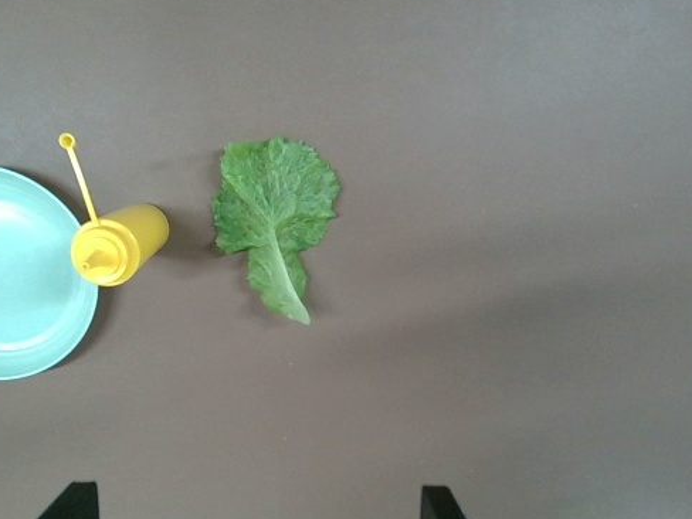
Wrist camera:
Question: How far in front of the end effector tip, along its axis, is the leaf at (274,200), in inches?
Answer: 13.9 inches

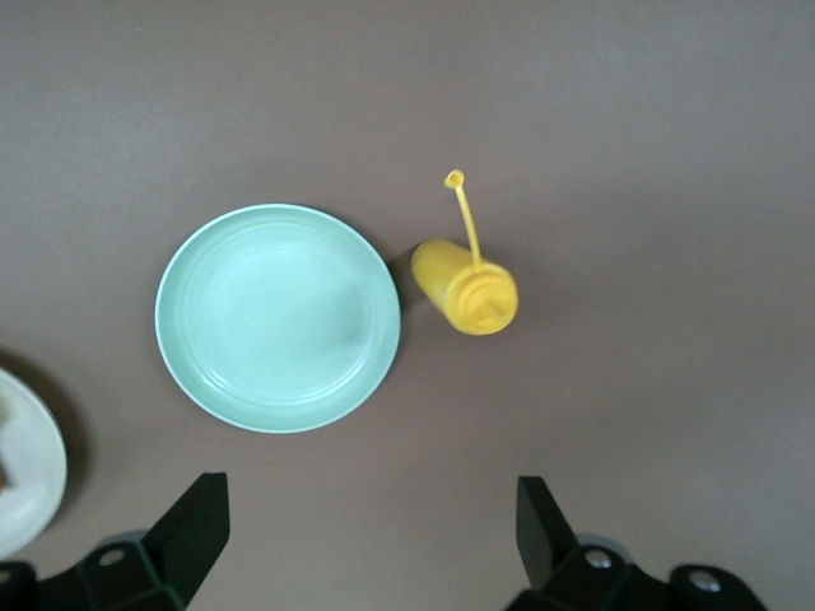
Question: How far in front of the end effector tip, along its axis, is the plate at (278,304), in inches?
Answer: 10.6 inches

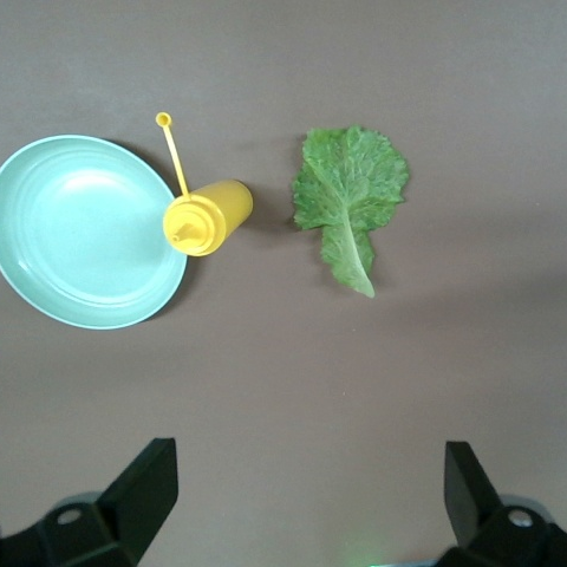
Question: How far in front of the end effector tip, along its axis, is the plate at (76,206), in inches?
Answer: 12.7 inches

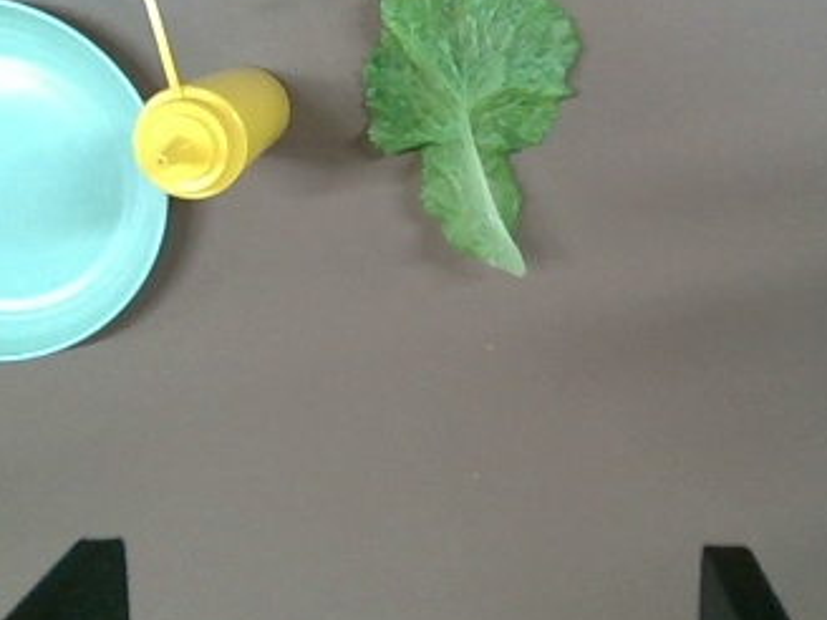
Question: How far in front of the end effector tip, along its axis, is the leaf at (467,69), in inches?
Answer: 14.9 inches

